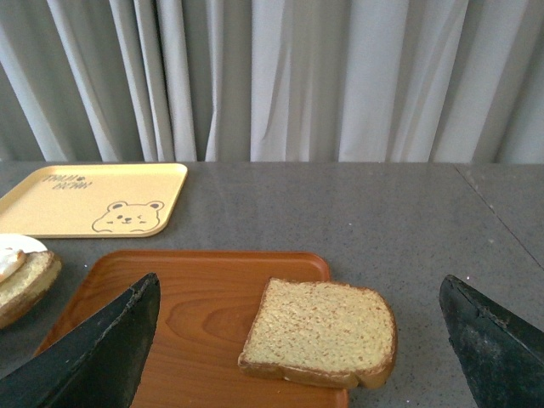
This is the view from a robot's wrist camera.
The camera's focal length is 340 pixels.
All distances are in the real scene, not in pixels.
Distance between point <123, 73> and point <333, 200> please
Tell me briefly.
That's roughly 18.1in.

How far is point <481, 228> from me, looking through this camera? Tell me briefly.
20.5in.

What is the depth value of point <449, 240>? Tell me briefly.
I'd say 19.5in.

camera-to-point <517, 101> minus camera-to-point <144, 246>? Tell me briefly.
About 6.1in.

